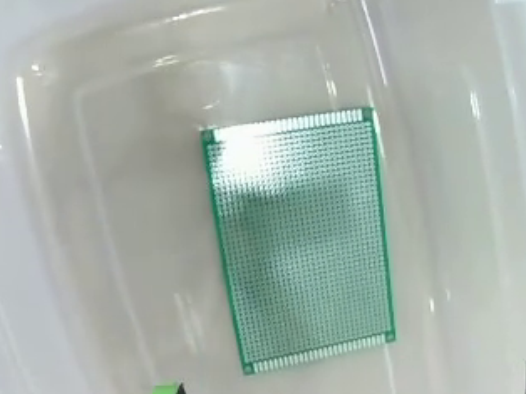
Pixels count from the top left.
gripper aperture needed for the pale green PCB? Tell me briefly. Approximately 0.082 metres.
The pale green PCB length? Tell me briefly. Somewhere around 0.122 metres.
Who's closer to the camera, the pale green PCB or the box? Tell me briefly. The nearer one is the box.
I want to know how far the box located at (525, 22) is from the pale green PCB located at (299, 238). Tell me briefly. Somewhere around 0.149 metres.
